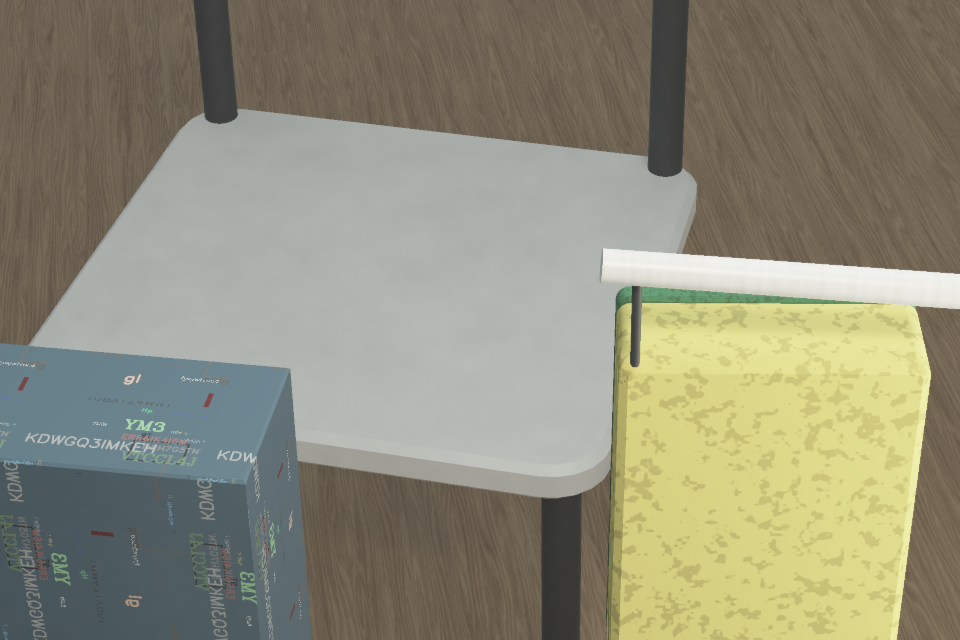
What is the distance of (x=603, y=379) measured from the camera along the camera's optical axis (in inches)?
64.29

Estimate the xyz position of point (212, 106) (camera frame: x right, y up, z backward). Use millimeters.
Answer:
(-224, 178, -1925)

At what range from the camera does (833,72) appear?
2921mm

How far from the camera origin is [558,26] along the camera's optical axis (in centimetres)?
303.3

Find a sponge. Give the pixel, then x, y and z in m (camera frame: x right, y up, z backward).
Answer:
[762,467], at (0.066, -0.034, -0.538)

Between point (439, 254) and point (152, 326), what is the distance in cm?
22.9

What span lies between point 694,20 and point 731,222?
49.1 cm

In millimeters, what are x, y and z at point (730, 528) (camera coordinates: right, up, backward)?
(60, -50, -549)

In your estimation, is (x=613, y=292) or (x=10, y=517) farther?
(x=613, y=292)

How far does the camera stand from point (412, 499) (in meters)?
2.246

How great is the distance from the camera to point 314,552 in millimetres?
2184

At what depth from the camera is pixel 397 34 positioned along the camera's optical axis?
3022 mm

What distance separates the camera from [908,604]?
2112mm

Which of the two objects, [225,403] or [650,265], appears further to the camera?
[225,403]

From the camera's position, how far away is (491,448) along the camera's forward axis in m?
1.571

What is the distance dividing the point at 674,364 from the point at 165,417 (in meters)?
0.170

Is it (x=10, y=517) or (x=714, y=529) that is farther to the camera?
(x=10, y=517)

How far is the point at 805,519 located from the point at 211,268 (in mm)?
1245
